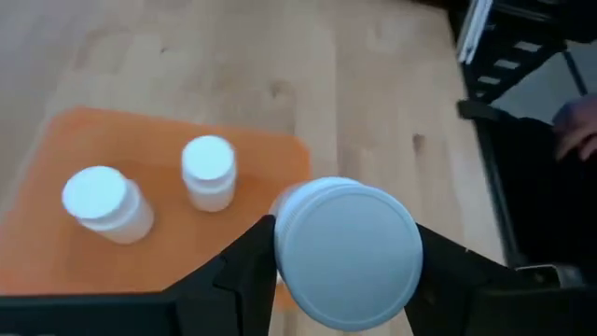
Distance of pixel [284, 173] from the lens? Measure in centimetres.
27.2 centimetres

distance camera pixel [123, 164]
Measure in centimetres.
25.9 centimetres

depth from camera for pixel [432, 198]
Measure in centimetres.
31.6 centimetres

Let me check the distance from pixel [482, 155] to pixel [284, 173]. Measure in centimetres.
24.4 centimetres

